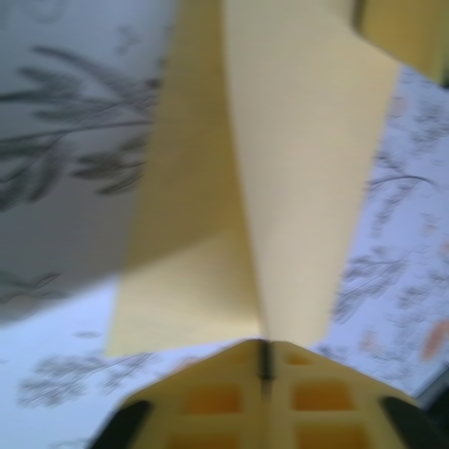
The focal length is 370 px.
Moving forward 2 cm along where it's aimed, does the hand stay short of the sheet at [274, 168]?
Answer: yes
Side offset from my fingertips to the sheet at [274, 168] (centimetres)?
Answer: 0.4 right
